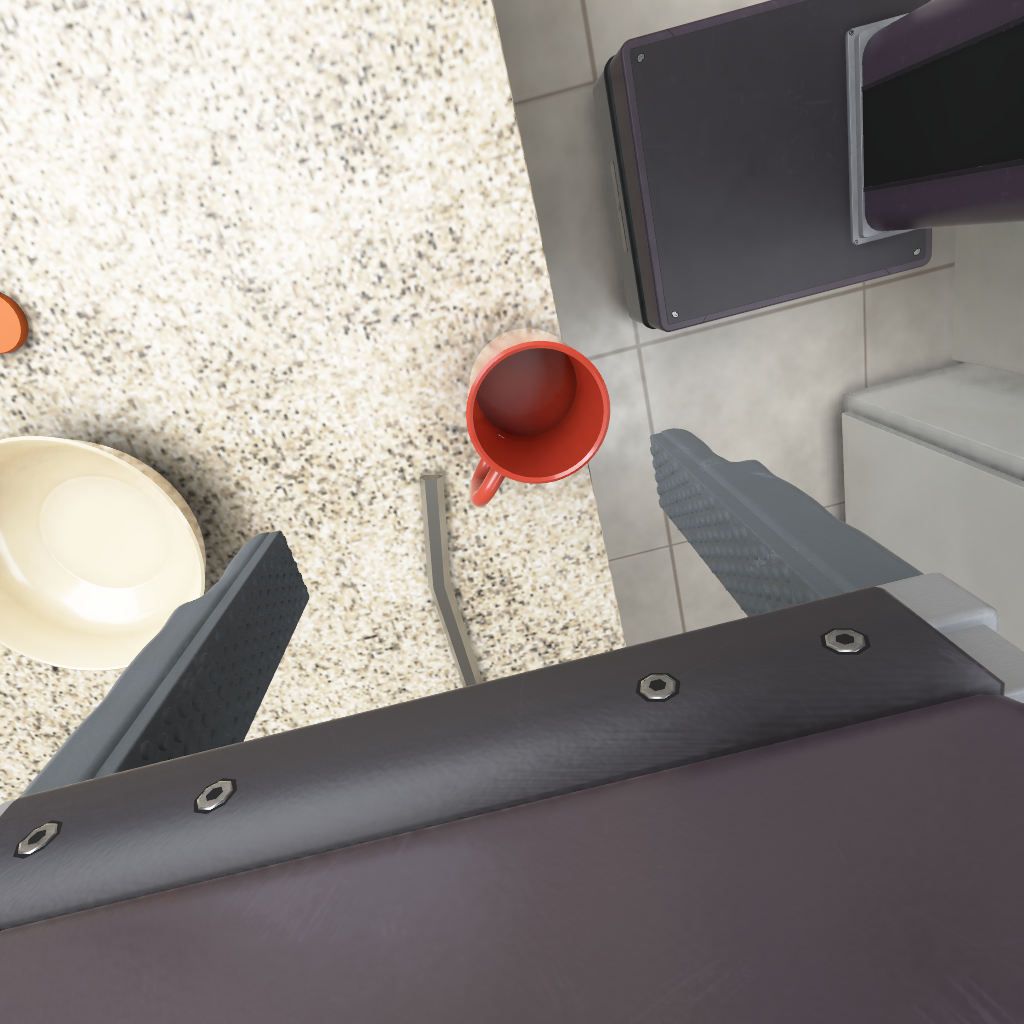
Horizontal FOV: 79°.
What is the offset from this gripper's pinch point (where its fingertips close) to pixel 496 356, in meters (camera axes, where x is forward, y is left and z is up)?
(0.167, -0.002, 0.090)

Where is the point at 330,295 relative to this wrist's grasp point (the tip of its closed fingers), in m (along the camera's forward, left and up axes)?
(0.238, 0.113, 0.150)

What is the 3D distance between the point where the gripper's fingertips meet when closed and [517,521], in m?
0.310

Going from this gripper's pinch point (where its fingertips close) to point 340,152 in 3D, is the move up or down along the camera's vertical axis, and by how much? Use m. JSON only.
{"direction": "up", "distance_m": 0.230}

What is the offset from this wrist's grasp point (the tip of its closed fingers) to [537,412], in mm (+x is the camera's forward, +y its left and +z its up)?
(271, -30, 75)

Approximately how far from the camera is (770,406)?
1.283 meters

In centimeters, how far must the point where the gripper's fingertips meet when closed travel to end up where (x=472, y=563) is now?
32.5

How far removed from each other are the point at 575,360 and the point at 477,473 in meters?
0.104

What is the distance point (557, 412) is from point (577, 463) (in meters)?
0.090

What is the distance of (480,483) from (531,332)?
0.106 metres

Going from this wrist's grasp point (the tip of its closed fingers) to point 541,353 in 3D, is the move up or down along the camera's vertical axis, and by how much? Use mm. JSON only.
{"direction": "up", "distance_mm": 115}

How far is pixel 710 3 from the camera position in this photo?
1.017 meters

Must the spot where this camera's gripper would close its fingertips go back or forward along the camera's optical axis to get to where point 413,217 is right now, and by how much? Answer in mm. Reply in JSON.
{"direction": "forward", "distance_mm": 223}

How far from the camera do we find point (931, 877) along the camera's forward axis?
4.3cm

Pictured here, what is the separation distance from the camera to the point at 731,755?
0.057 m

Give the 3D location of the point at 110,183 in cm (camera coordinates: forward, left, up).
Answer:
(39.0, 25.4, 20.7)

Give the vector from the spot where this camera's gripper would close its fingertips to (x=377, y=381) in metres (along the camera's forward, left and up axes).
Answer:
(0.261, 0.086, 0.096)

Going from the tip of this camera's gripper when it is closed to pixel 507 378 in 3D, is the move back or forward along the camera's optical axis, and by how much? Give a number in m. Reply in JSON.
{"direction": "forward", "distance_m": 0.260}

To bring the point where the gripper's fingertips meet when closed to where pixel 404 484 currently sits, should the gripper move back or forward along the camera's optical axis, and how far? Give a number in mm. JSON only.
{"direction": "forward", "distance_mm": 292}

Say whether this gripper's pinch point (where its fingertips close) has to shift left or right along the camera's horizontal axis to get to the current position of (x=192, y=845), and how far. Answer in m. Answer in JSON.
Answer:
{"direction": "left", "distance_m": 0.021}
